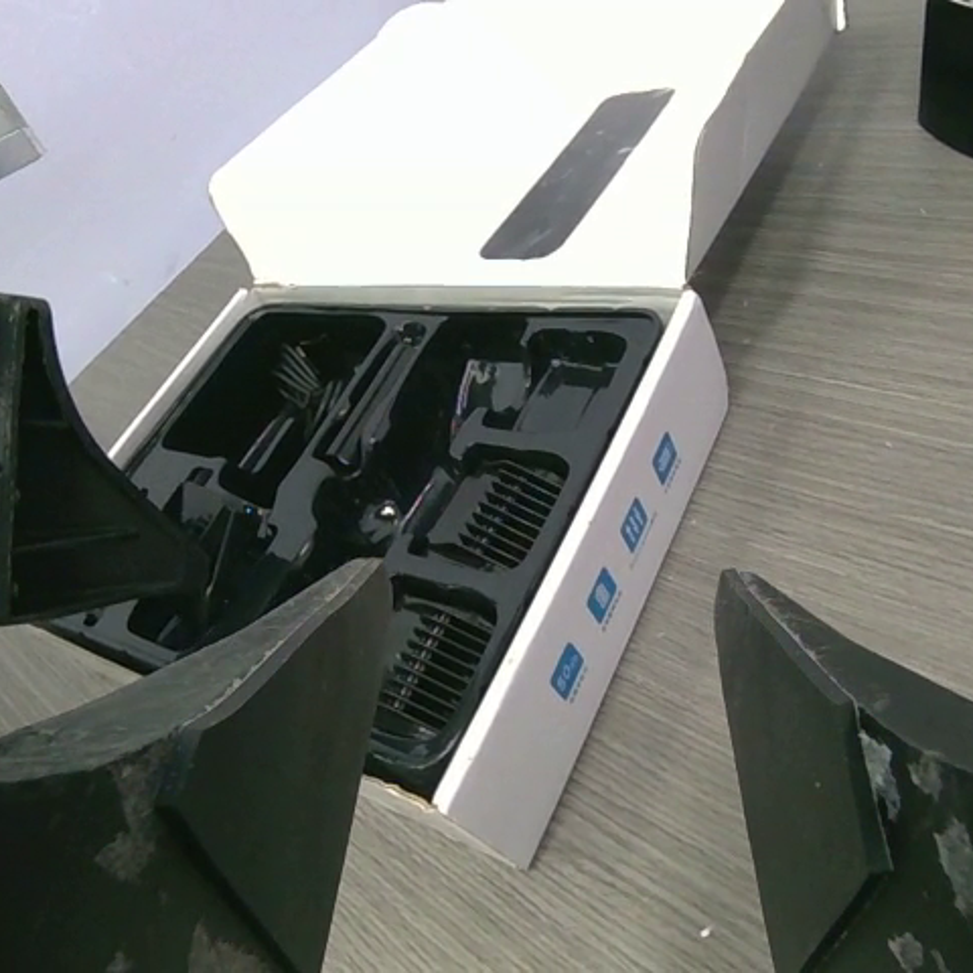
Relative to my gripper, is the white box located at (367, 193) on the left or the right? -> left
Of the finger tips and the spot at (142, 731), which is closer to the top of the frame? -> the finger tips
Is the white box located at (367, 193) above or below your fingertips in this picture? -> above
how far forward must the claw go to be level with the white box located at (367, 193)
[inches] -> 14.3 in
